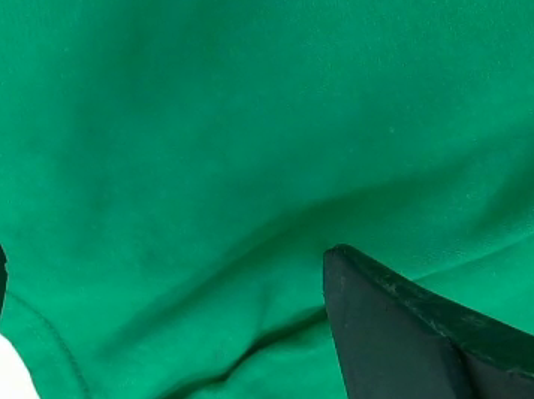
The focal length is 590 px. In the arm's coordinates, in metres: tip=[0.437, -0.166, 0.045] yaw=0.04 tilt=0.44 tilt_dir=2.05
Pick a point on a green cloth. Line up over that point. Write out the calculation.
Green cloth: at (177, 56)
Where the gripper would land: (183, 191)
Gap right in the image ≈ -0.001 m
Gap up in the image ≈ 0.041 m
Image right, in the arm's axes = (cos(yaw), sin(yaw)) = (cos(0.04), sin(0.04)) = (0.999, 0.040)
Image up, in the arm's axes = (-sin(yaw), cos(yaw)) = (-0.040, 0.999)
Move = gap right × image right + gap up × image up = -0.001 × (0.999, 0.040) + 0.041 × (-0.040, 0.999) = (-0.003, 0.041) m
Goal = tip + move = (0.437, -0.166) + (-0.003, 0.041) = (0.434, -0.125) m
Distance to move = √((-0.003)² + 0.041²) = 0.041 m
Lined up before the move (within 0.02 m)? 0.041 ≥ 0.02, so no
